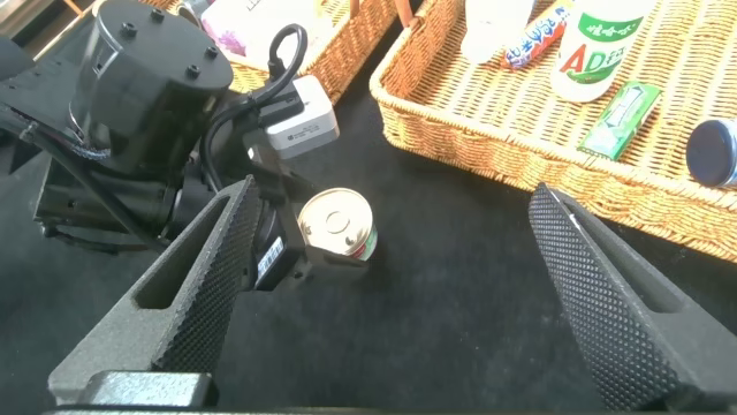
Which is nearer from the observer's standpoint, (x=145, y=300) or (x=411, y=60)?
(x=145, y=300)

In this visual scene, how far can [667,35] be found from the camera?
0.353 meters

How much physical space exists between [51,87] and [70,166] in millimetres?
42

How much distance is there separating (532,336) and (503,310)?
0.026 m

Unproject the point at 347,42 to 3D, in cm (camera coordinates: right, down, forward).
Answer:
(-2.0, -18.1, 40.0)

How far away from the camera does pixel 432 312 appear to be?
11.86 inches

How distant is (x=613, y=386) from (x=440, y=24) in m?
0.389

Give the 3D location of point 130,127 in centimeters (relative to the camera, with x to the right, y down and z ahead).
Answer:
(-11.0, -3.9, 17.3)

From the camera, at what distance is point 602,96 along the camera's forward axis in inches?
13.51

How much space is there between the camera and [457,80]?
39.4 centimetres

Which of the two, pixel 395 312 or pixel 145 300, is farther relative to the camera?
pixel 395 312

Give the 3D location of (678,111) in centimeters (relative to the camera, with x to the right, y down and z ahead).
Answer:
(27.0, -8.6, 31.9)

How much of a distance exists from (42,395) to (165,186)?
1.000 feet

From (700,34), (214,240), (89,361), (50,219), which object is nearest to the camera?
(89,361)

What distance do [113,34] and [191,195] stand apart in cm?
9.6

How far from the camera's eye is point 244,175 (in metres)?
0.246

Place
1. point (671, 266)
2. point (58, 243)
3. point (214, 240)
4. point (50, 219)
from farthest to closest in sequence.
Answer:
point (58, 243) → point (671, 266) → point (50, 219) → point (214, 240)

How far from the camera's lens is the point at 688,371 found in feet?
0.214

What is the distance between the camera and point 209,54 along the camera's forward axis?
0.187 meters

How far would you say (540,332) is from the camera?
27.5 centimetres

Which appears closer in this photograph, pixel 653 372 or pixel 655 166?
pixel 653 372

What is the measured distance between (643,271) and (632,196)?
0.706ft

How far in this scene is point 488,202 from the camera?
1.080 feet
